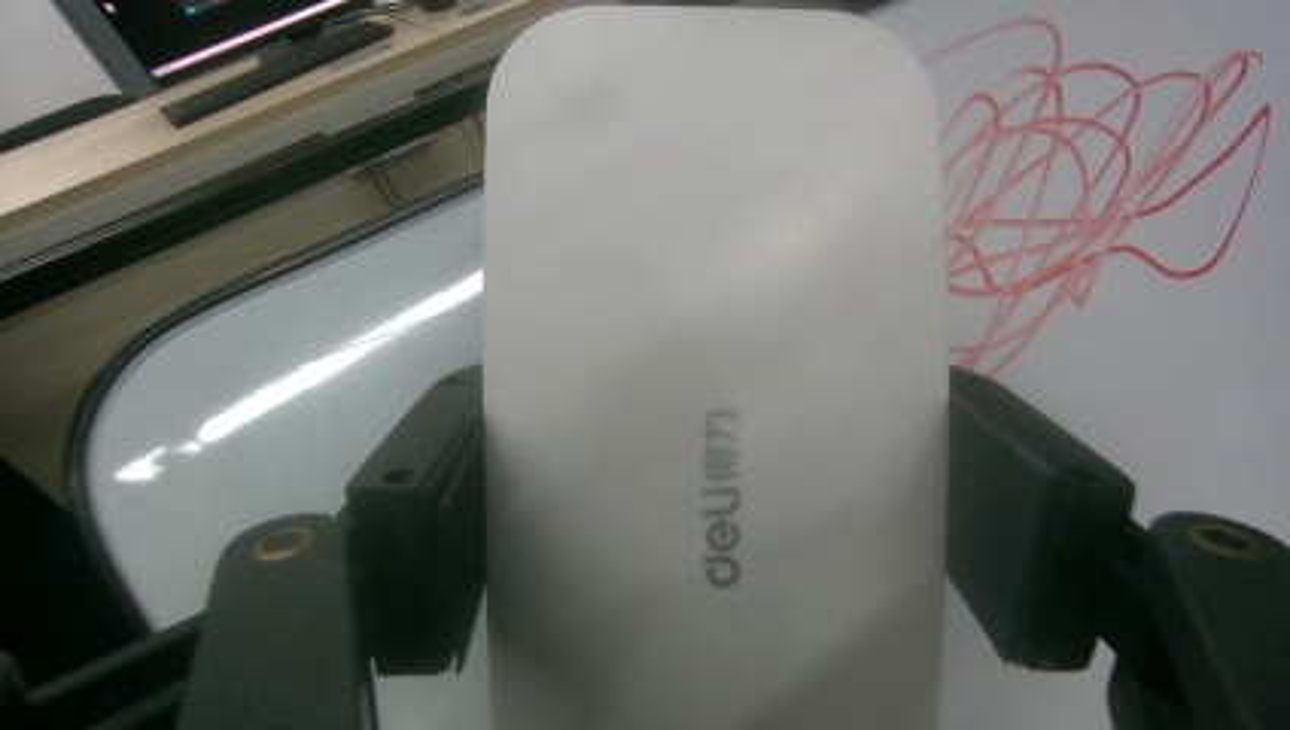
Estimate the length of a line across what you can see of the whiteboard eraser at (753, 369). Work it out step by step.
Real span ~ 6.2 cm
Edges: (485, 369), (947, 369)
Span in pixels = 947 - 485 = 462 px
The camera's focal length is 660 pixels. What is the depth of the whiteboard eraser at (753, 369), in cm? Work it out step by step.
Distance = focal length * real span / span in pixels = 660 * 6.2 / 462 = 8.9 cm
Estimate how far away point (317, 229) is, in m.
1.208
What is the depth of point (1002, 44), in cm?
17.0
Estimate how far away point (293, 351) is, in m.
0.128
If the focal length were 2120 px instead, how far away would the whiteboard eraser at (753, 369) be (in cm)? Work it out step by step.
Distance = focal length * real span / span in pixels = 2120 * 6.2 / 462 = 28.5 cm
